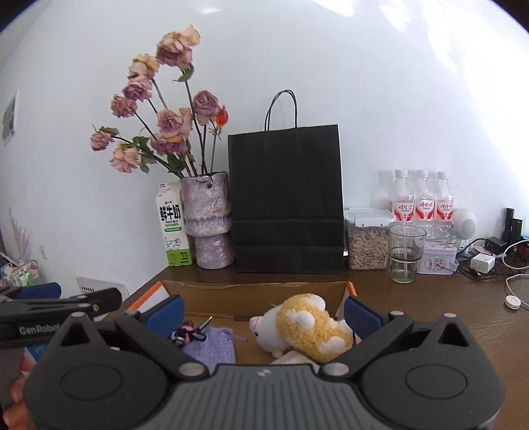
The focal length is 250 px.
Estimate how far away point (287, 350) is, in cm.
28.2
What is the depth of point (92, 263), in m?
0.928
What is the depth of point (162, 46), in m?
0.290
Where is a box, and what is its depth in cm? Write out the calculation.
Pixel: (179, 244)
Endpoints: (166, 183), (183, 265)
Apparent size = sqrt((183 - 166)^2 + (265 - 183)^2) = 84 px
Physical size ≈ 23.2 cm
Depth = focal length * physical size / apparent size = 250 * 23.2 / 84 = 69.0 cm
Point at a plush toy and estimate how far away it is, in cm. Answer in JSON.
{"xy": [300, 323], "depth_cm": 25.6}
